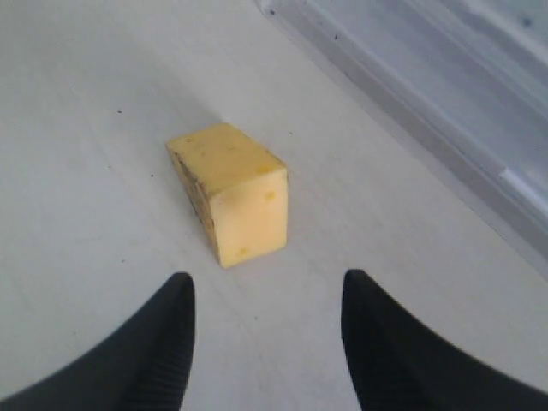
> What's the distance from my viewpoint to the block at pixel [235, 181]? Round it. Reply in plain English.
Somewhere near 15cm.
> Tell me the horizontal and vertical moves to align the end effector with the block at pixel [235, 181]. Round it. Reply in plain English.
Slide 1cm left and 2cm up.
